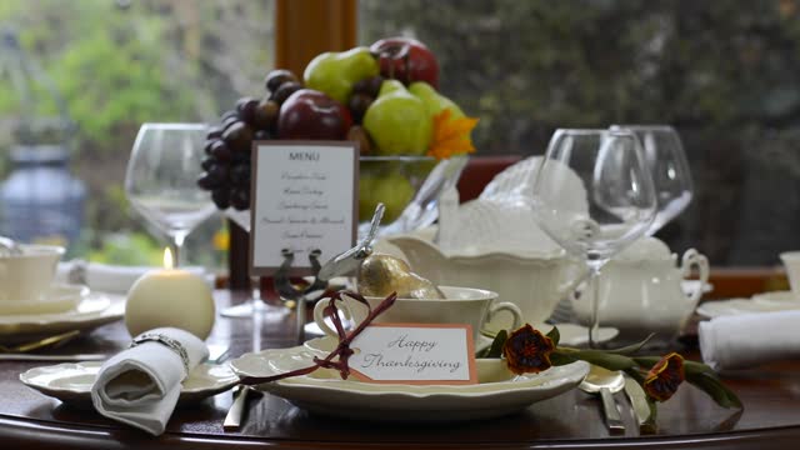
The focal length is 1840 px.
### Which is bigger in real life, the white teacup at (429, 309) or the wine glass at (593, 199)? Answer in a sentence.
That's the wine glass.

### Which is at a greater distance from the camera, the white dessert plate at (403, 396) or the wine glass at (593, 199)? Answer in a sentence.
The wine glass is the more distant one.

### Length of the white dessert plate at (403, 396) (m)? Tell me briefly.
0.26 m or so.

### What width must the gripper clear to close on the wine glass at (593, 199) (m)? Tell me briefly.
Probably around 0.12 m.

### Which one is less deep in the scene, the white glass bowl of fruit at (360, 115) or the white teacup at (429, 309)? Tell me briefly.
Should be the white teacup.

